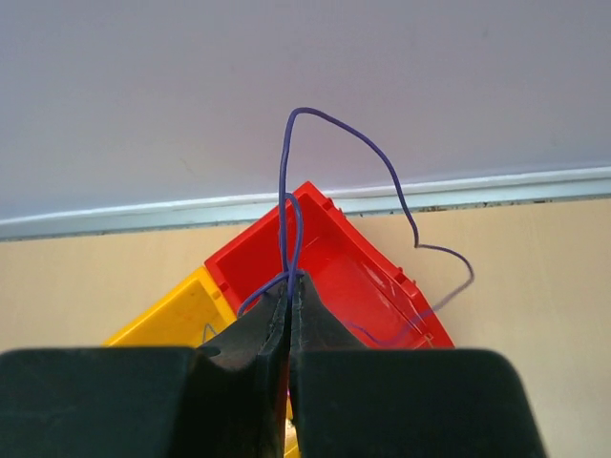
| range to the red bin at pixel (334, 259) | 38.5 centimetres |
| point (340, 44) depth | 25.9 centimetres |
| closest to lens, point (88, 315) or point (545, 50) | Point (545, 50) |
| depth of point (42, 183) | 45.9 centimetres |
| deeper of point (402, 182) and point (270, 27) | Point (402, 182) |
